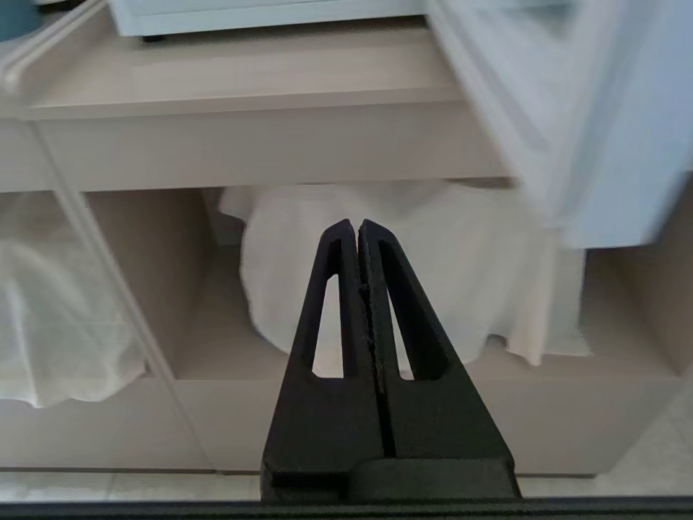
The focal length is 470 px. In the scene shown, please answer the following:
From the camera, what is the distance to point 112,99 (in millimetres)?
430

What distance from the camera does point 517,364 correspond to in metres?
0.785

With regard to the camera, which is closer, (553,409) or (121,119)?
(121,119)

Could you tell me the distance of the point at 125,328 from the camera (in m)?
0.767

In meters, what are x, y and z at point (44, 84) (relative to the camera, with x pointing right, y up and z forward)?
(-0.303, 0.177, 0.449)

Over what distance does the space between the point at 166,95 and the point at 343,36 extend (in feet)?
0.682

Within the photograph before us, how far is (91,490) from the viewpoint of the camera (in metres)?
0.993

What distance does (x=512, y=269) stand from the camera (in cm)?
70.4

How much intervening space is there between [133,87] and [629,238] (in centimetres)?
43.4

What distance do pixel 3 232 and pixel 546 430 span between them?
0.999m

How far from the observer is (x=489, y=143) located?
1.531 feet

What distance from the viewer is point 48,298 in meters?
0.742

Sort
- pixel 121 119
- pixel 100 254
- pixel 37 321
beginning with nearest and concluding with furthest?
pixel 121 119
pixel 100 254
pixel 37 321

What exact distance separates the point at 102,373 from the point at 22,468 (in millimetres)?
509

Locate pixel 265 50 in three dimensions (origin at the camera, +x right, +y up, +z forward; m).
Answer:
(-0.087, 0.223, 0.495)

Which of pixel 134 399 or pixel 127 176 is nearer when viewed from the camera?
pixel 127 176

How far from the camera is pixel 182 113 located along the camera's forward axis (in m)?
0.432

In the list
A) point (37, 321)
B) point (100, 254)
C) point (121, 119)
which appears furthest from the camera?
point (37, 321)

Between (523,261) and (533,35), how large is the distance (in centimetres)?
44.6

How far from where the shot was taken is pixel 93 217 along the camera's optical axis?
53.4 cm

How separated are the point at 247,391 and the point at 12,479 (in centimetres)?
69.6

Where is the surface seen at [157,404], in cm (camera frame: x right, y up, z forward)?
(-34.2, -26.0, 82.4)

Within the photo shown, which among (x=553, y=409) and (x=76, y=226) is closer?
(x=76, y=226)
